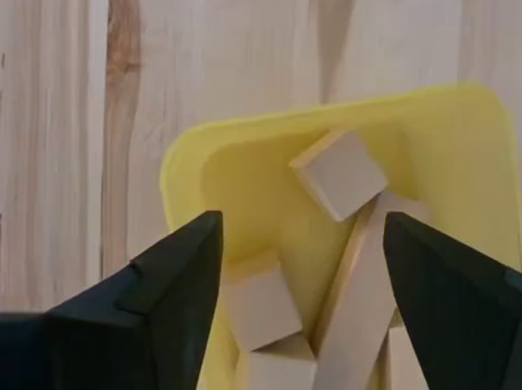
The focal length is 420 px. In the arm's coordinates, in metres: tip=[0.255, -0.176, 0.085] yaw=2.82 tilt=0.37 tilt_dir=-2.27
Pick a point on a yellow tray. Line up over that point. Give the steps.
Yellow tray: at (271, 213)
Spot straight below the gripper: (266, 198)
Gap right in the picture ~ 0.003 m
Gap up in the picture ~ -0.008 m
Picture right, in the arm's axes = (cos(yaw), sin(yaw)) = (cos(2.82), sin(2.82)) = (-0.949, 0.316)
Picture up, in the arm's axes = (-sin(yaw), cos(yaw)) = (-0.316, -0.949)
Move = gap right * picture right + gap up * picture up = 0.003 * (-0.949, 0.316) + (-0.008) * (-0.316, -0.949) = (0.000, 0.009) m
New position = tip + move = (0.255, -0.176) + (0.000, 0.009) = (0.255, -0.167) m
Distance to move = sqrt(0.000**2 + 0.009**2) = 0.009 m
Lined up already (within 0.02 m)? 0.009 < 0.02, so yes
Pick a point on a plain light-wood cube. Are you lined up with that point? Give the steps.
Plain light-wood cube: at (404, 371)
Spot straight below the gripper: (266, 198)
Gap right in the picture ~ 0.064 m
Gap up in the picture ~ -0.083 m
Picture right, in the arm's axes = (cos(yaw), sin(yaw)) = (cos(2.82), sin(2.82)) = (-0.949, 0.316)
Picture up, in the arm's axes = (-sin(yaw), cos(yaw)) = (-0.316, -0.949)
Move = gap right * picture right + gap up * picture up = 0.064 * (-0.949, 0.316) + (-0.083) * (-0.316, -0.949) = (-0.035, 0.099) m
New position = tip + move = (0.255, -0.176) + (-0.035, 0.099) = (0.220, -0.077) m
Distance to move = sqrt((-0.035)**2 + 0.099**2) = 0.105 m
Lined up (within 0.02 m)? 0.105 >= 0.02, so no
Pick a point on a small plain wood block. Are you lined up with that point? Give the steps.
Small plain wood block: at (276, 368)
Spot straight below the gripper: (266, 198)
Gap right in the picture ~ 0.001 m
Gap up in the picture ~ -0.069 m
Picture right, in the arm's axes = (cos(yaw), sin(yaw)) = (cos(2.82), sin(2.82)) = (-0.949, 0.316)
Picture up, in the arm's axes = (-sin(yaw), cos(yaw)) = (-0.316, -0.949)
Move = gap right * picture right + gap up * picture up = 0.001 * (-0.949, 0.316) + (-0.069) * (-0.316, -0.949) = (0.021, 0.066) m
New position = tip + move = (0.255, -0.176) + (0.021, 0.066) = (0.276, -0.110) m
Distance to move = sqrt(0.021**2 + 0.066**2) = 0.069 m
Lined up (within 0.02 m)? 0.069 >= 0.02, so no
